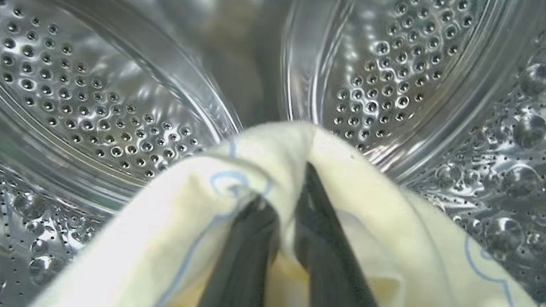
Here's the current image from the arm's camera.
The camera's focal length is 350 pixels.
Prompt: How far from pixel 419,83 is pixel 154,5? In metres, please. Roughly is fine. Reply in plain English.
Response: I get 0.25 m.

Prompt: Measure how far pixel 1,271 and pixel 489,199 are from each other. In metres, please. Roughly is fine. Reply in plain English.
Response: approx 0.37 m

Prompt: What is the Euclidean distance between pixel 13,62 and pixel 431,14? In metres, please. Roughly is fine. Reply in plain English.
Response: It's about 0.36 m.

